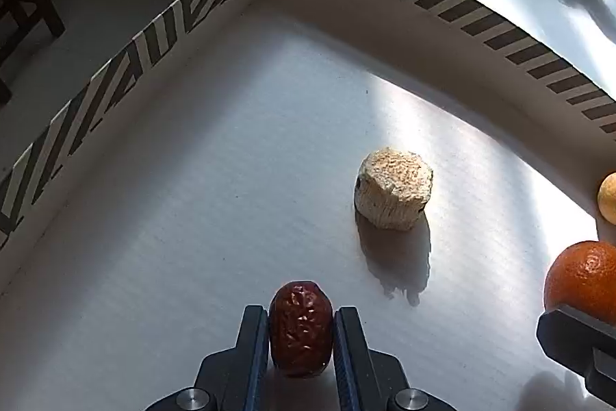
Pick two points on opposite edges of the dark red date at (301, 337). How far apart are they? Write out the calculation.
Real span ≈ 2.8 cm
Endpoints: (301, 281), (301, 377)
Span in pixels = 377 - 281 = 96 px
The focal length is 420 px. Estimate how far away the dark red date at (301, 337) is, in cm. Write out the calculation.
Depth = focal length · real span / span in pixels = 420 · 2.8 / 96 = 12.2 cm
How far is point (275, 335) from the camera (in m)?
0.12
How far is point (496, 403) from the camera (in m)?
0.14
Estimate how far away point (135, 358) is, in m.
0.13
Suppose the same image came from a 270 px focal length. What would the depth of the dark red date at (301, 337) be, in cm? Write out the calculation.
Depth = focal length · real span / span in pixels = 270 · 2.8 / 96 = 7.9 cm
